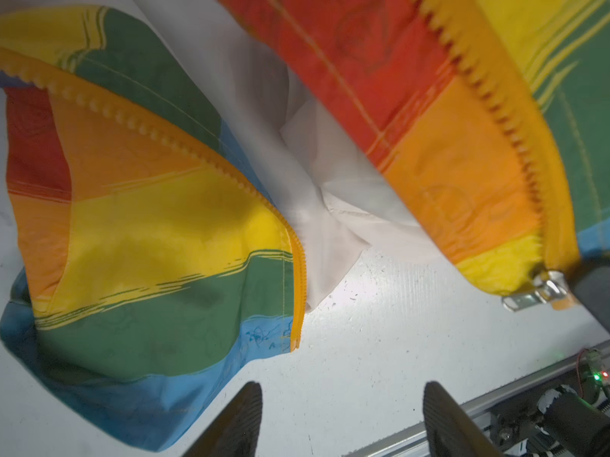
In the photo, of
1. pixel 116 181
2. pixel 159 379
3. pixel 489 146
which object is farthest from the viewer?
pixel 159 379

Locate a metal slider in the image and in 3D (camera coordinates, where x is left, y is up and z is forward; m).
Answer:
(536, 290), at (-0.089, -0.022, 0.087)

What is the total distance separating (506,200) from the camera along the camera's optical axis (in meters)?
0.073

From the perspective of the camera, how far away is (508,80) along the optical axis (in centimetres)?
5.9

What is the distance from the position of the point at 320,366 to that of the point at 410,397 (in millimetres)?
121

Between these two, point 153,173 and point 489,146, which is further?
point 153,173

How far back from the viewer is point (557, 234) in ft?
0.244

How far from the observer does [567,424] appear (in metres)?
0.274

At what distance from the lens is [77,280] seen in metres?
0.163

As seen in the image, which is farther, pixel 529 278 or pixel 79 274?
pixel 79 274

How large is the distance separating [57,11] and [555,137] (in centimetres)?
19.6

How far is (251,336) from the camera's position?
0.646ft

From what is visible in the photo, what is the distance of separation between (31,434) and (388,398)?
0.285 metres

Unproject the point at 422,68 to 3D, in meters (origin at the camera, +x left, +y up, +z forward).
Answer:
(-0.029, 0.036, 0.062)

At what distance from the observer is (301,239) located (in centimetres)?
18.9

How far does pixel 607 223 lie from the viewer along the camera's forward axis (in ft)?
0.230

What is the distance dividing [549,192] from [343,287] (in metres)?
0.167

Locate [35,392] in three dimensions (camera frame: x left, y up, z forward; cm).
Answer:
(17.2, -10.0, 18.0)
